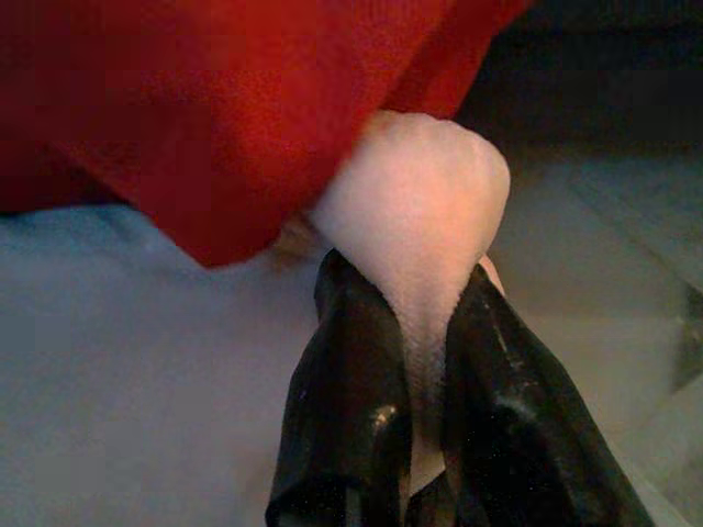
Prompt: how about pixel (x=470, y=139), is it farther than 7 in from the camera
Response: No.

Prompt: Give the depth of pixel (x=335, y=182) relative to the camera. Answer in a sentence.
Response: Relative to the camera, pixel (x=335, y=182) sits at a depth of 7.3 cm.

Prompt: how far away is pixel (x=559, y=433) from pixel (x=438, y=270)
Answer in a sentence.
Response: The 3D distance between pixel (x=438, y=270) and pixel (x=559, y=433) comes to 2.7 cm.

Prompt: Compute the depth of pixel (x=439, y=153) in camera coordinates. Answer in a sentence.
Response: The camera sees pixel (x=439, y=153) at a depth of 7.3 cm.

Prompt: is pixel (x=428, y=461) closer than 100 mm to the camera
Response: Yes.

